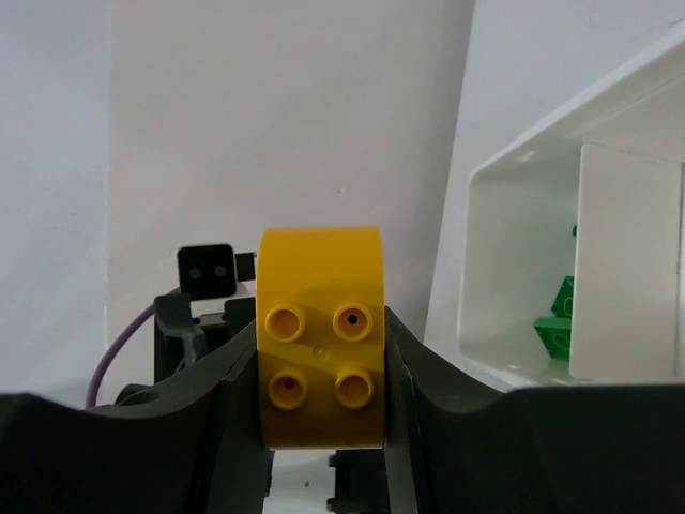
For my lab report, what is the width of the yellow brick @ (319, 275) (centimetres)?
About 3.2 centimetres
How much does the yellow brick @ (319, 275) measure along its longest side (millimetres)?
About 53 millimetres
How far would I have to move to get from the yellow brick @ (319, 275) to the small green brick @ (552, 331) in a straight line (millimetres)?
About 259 millimetres
